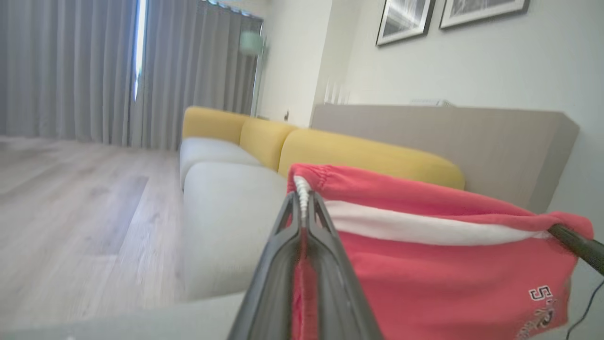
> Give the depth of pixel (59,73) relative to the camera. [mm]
2460 millimeters.
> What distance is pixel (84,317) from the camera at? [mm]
688 millimeters.
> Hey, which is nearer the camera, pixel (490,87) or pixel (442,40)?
Pixel (490,87).
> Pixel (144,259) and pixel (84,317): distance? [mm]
313 millimeters.
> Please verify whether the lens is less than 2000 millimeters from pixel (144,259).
Yes.
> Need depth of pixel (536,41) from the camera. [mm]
912 millimeters.
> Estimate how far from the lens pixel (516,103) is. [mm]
974 millimeters.
